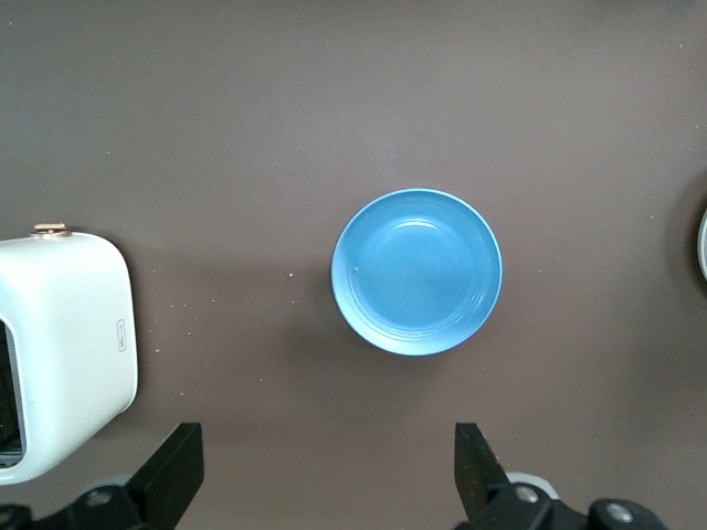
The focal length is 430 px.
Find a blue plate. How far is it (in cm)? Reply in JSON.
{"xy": [418, 269], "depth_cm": 51.6}
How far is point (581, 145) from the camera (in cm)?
49.8
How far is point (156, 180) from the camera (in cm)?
50.7
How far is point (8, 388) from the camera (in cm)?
40.4
